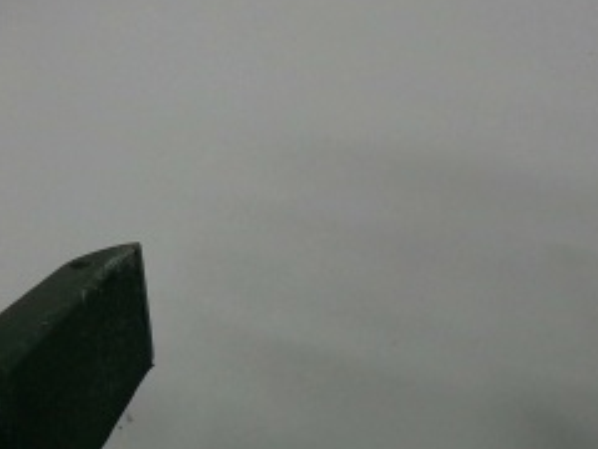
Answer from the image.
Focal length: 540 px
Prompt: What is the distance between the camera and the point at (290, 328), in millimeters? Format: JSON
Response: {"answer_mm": 128}

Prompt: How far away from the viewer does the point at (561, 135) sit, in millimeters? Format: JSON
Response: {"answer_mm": 155}

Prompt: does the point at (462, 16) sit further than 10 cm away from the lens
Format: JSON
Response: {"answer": true}

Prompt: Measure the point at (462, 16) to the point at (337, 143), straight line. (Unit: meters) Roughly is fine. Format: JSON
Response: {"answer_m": 0.08}

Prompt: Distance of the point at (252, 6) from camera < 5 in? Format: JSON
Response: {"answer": false}

